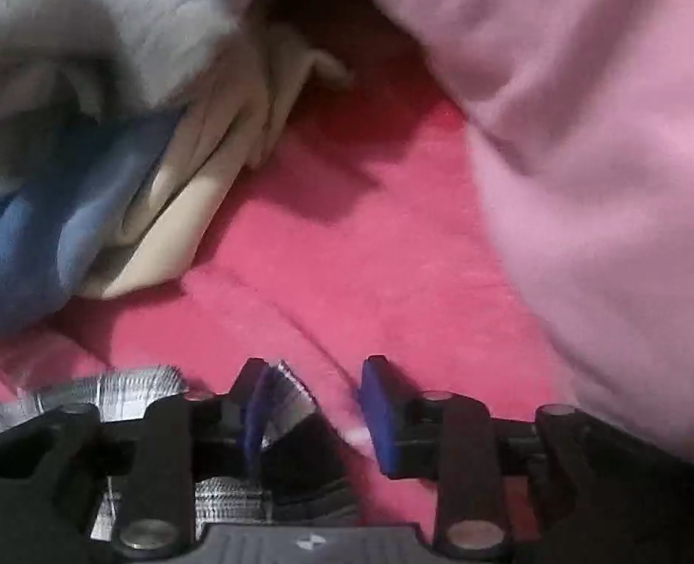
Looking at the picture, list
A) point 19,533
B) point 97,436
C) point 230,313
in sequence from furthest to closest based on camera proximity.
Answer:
1. point 230,313
2. point 97,436
3. point 19,533

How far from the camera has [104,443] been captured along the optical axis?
8.2cm

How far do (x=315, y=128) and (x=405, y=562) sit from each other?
0.204 meters

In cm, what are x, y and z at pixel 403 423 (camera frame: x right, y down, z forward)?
(1.1, 2.6, 9.9)

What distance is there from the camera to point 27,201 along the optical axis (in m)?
0.211

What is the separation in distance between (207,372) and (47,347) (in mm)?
89

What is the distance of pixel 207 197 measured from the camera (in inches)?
8.61

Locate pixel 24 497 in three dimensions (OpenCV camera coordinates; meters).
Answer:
(-0.042, 0.028, 0.059)

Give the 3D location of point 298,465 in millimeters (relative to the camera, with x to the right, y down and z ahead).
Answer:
(-14, 53, 152)

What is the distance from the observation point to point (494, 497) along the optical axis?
6.9cm

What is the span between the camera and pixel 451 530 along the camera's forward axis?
62mm

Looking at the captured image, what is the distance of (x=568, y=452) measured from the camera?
0.262 feet

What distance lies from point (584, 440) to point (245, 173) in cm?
18.9

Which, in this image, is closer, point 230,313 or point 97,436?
point 97,436

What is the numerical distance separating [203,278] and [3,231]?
0.311 ft

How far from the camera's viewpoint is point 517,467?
0.284ft

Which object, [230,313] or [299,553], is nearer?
[299,553]

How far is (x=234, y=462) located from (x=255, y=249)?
0.433 ft

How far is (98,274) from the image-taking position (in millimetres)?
226

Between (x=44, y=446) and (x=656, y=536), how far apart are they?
0.093 meters

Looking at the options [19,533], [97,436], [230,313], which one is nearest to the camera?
[19,533]

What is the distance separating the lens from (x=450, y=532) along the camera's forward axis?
0.201ft
